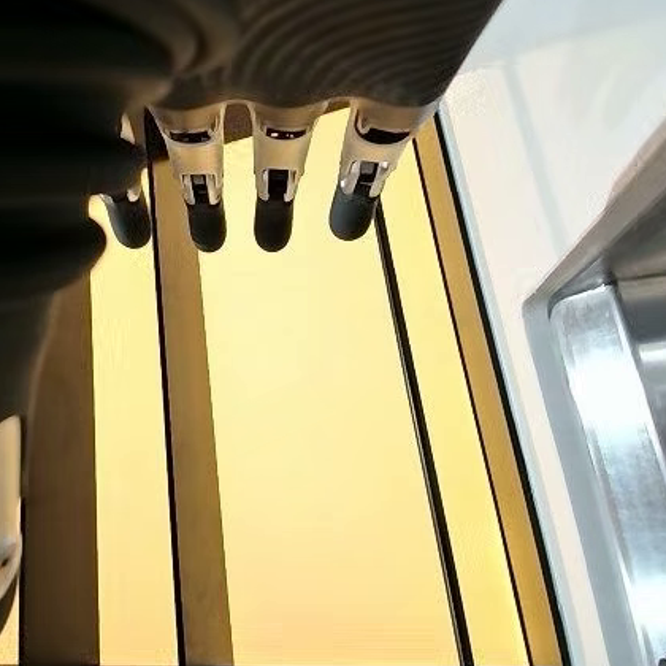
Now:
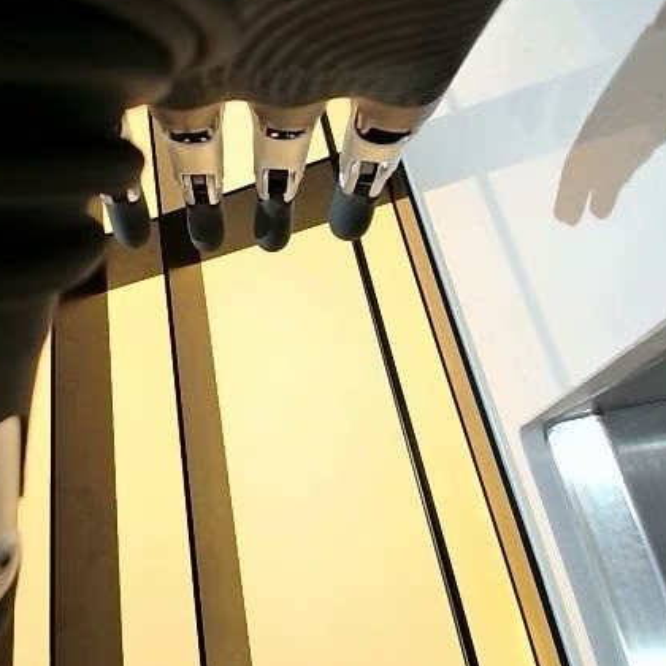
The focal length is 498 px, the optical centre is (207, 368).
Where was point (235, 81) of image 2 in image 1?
on the gripper
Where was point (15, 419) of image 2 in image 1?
on the gripper
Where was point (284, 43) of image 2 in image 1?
on the gripper
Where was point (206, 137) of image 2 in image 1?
on the gripper
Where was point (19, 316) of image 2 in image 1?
on the gripper
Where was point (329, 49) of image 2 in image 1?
on the gripper
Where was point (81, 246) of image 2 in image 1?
on the gripper
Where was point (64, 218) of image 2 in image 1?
on the gripper
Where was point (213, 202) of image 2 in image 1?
on the gripper
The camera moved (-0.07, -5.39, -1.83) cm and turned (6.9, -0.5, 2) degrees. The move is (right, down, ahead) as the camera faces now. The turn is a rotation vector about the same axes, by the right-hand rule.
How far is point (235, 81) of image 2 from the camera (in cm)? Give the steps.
Match in image 1: it moves with the camera, so can't triangulate
Depth ≈ 8.4 cm
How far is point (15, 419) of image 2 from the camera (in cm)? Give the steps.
Match in image 1: it moves with the camera, so can't triangulate
Depth ≈ 7.7 cm
